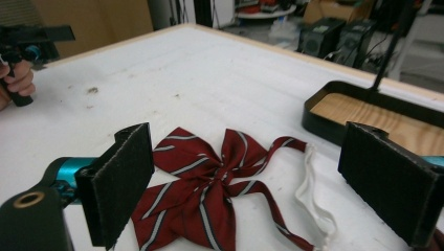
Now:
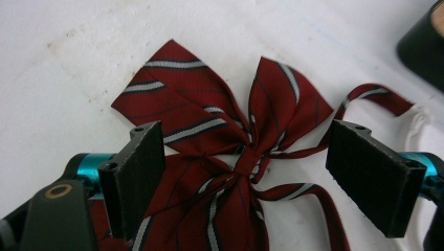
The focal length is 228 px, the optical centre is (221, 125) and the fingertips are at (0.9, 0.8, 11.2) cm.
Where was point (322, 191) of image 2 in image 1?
[262, 184]
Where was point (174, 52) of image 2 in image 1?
[180, 132]
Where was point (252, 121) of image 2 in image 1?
[223, 157]
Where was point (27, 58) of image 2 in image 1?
[96, 141]
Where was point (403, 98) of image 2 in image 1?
[301, 141]
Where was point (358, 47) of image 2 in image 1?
[281, 124]
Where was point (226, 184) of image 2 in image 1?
[209, 184]
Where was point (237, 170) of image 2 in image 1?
[215, 177]
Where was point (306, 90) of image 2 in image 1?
[251, 142]
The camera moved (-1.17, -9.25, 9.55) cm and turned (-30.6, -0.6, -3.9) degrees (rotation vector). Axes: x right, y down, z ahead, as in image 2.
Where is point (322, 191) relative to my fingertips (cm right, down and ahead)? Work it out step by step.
Match in image 1: (262, 184)
Lens distortion: small
Without the rotation = (262, 184) rotated by (30.6, 0.6, 3.9) degrees = (265, 62)
Parallax in y = 62 - 191 = -129 px
Pixels from centre = 62 - 125 = -63 px
Depth = (focal length * move down - pixels from centre * move ahead) / parallax = (228 * (-9.25) - (-63) * 9.55) / (-129) = (-2109 - (-601.65)) / (-129) = -1507.35 / (-129) = 11.7 cm
Right of the camera = (x - centre x) * depth / focal length = (322 - 221) * 11.7 / 228 = 5.2 cm
Down from the camera = (y - centre y) * depth / focal length = (191 - 125) * 11.7 / 228 = 3.4 cm
Offset = (right, down, depth) - fingertips = (5.2, 3.4, 11.7) - (0.9, 0.8, 11.2) = (4.3, 2.6, 0.5) cm
If I closed now, would that point be between the fingertips? no
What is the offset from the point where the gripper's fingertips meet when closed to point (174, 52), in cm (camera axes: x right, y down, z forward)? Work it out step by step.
Match in image 1: (180, 132)
Lens distortion: small
Without the rotation = (180, 132) rotated by (30.6, 0.6, 3.9) degrees = (181, -4)
Parallax in y = -4 - 52 = -56 px
Pixels from centre = -4 - 125 = -129 px
Depth = (focal length * move down - pixels from centre * move ahead) / parallax = (228 * (-9.25) - (-129) * 9.55) / (-56) = (-2109 - (-1231.95)) / (-56) = -877.05 / (-56) = 15.7 cm
Right of the camera = (x - centre x) * depth / focal length = (174 - 221) * 15.7 / 228 = -3.2 cm
Down from the camera = (y - centre y) * depth / focal length = (52 - 125) * 15.7 / 228 = -5.0 cm
Offset = (right, down, depth) - fingertips = (-3.2, -5.0, 15.7) - (0.9, 0.8, 11.2) = (-4.1, -5.8, 4.5) cm
If I closed now, would that point be between the fingertips? no
